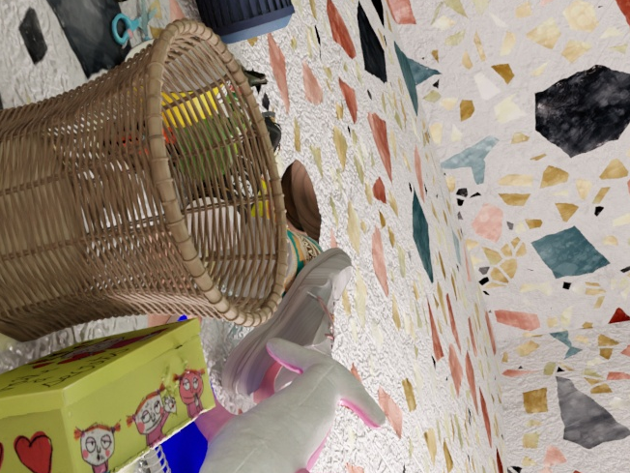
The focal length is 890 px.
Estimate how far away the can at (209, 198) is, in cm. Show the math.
Endpoints: (235, 158), (235, 243)
Physical size ≈ 10.2 cm
Apparent size = 243 − 158 = 85 px
Depth = focal length × physical size / apparent size = 890 × 10.2 / 85 = 106.8 cm
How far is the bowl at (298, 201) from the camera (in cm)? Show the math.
Endpoints: (298, 160), (315, 241)
Physical size ≈ 11.5 cm
Apparent size = √((315 − 298)² + (241 − 160)²) = 83 px
Depth = focal length × physical size / apparent size = 890 × 11.5 / 83 = 123.3 cm
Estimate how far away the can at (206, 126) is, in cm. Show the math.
Endpoints: (214, 86), (214, 179)
Physical size ≈ 11.2 cm
Apparent size = 179 − 86 = 93 px
Depth = focal length × physical size / apparent size = 890 × 11.2 / 93 = 107.2 cm
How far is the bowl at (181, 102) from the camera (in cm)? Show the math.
Endpoints: (126, 58), (219, 109)
Physical size ≈ 11.5 cm
Apparent size = √((219 − 126)² + (109 − 58)²) = 106 px
Depth = focal length × physical size / apparent size = 890 × 11.5 / 106 = 96.6 cm
